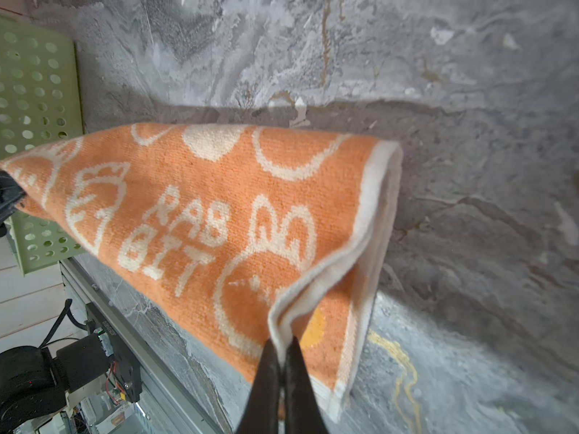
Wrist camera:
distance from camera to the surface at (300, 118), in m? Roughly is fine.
Looks like 0.12m.
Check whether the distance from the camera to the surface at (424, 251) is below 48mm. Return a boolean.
false
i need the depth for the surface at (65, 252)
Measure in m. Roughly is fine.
Around 0.33m.
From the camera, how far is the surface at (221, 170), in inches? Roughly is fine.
5in, roughly.
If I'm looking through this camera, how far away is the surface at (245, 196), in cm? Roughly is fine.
The camera is 12cm from the surface at (245, 196).
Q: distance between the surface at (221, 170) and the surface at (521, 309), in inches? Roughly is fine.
It comes to 5in.
